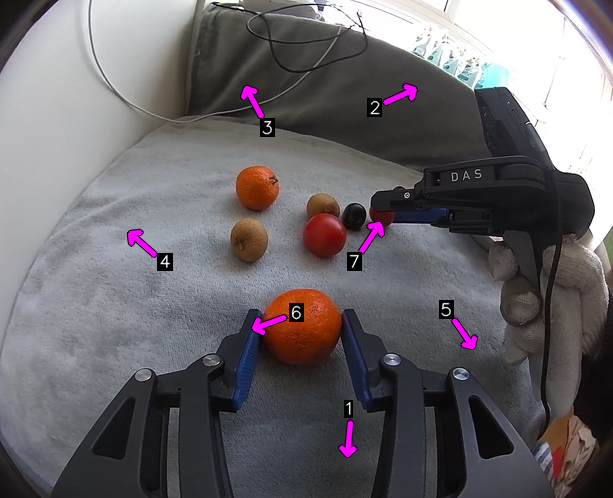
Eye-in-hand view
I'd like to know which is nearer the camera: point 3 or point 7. Point 7
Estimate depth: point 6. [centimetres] About 10.0 cm
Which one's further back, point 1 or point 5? Point 5
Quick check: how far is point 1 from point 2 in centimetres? About 43.7 cm
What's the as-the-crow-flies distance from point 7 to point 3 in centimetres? About 29.8 cm
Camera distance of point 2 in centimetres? About 27.4 cm
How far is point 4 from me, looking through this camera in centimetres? About 14.1 cm
